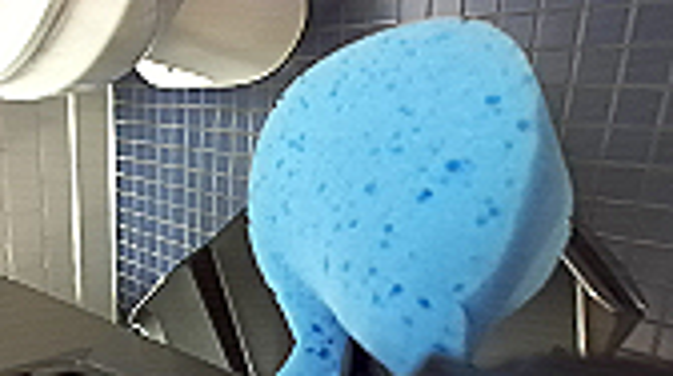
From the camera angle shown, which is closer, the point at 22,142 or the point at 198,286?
the point at 198,286

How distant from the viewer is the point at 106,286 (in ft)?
3.647

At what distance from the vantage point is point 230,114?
0.813m

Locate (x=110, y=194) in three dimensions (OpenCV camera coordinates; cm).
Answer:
(-67.5, 0.9, 108.5)

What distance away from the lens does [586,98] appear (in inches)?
18.97

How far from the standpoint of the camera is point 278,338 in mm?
461

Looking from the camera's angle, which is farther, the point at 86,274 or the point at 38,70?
the point at 86,274

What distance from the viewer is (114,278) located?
3.717ft

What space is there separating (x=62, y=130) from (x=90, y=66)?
2.298ft

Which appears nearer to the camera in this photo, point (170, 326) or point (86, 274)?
point (170, 326)

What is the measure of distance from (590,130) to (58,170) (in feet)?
3.965

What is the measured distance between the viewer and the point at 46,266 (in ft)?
3.155

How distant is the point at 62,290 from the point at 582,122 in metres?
1.294

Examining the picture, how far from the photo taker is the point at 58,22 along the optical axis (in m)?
0.355

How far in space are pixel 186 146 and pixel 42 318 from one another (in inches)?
28.11

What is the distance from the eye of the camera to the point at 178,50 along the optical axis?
23.02 inches

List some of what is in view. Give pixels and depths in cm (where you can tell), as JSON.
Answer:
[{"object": "blue floor", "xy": [170, 170], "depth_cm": 93.9}, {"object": "sponge", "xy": [410, 182]}]

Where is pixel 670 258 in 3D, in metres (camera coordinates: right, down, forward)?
(0.457, 0.089, 0.461)
